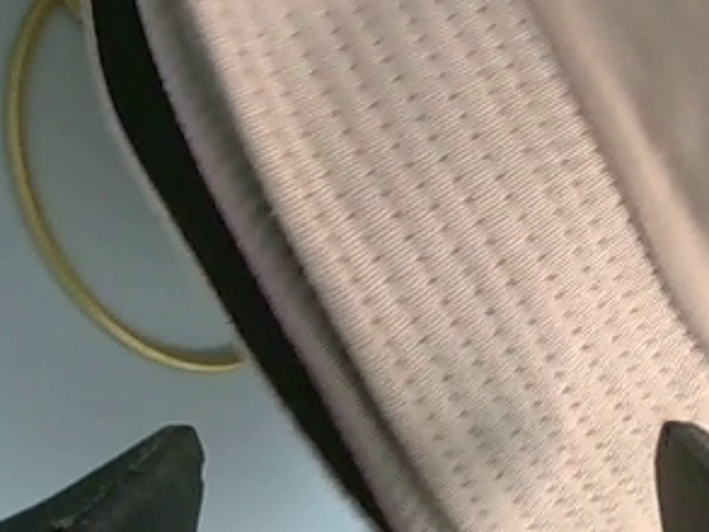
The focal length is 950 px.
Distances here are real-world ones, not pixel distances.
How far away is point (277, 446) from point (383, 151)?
0.201 meters

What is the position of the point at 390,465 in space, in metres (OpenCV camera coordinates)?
(0.006, 0.033, 0.159)

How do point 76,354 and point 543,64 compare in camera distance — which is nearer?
point 543,64

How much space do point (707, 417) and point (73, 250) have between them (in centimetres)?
19.2

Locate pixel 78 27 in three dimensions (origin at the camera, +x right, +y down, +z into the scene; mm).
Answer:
(-85, -73, 305)

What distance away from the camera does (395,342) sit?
0.157 metres

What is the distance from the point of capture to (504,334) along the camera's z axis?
160 mm

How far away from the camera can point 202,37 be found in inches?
6.25

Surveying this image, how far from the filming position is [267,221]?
0.160m

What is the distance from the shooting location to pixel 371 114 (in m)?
0.162

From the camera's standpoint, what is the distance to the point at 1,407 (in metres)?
0.258

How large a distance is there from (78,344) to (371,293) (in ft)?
0.502

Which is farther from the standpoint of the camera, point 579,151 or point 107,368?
point 107,368

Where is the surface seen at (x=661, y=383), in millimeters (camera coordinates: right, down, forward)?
(55, 21, 169)

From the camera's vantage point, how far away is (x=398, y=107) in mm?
163

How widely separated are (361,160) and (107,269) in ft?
0.520

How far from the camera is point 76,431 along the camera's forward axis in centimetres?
27.6

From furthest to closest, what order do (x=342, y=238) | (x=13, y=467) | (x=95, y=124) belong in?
(x=95, y=124), (x=13, y=467), (x=342, y=238)

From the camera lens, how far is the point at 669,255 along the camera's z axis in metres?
0.168

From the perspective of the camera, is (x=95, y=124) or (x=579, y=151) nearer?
(x=579, y=151)

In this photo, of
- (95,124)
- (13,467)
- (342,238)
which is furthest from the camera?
(95,124)

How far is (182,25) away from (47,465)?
0.152 meters
